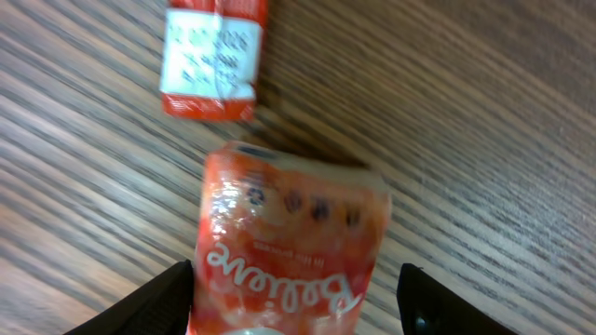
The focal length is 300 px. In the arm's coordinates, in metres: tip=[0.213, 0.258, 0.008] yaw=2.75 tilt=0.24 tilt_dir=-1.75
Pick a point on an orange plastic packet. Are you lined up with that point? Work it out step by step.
Orange plastic packet: pixel (294, 210)
Going straight down, the gripper lands at: (294, 277)
Gap right in the picture ≈ 0.000 m
Gap up in the picture ≈ 0.026 m
Picture right, in the arm's axes = (cos(yaw), sin(yaw)) = (cos(2.75), sin(2.75)) = (-0.924, 0.382)
Picture up, in the arm's axes = (-sin(yaw), cos(yaw)) = (-0.382, -0.924)
Move = gap right · picture right + gap up · picture up = 0.000 · (-0.924, 0.382) + 0.026 · (-0.382, -0.924) = (-0.010, -0.024) m
Goal = tip + move = (0.213, 0.258) + (-0.010, -0.024) = (0.203, 0.234) m
Distance to move = √((-0.010)² + (-0.024)²) = 0.026 m
Lined up (within 0.02 m)? 0.026 ≥ 0.02, so no
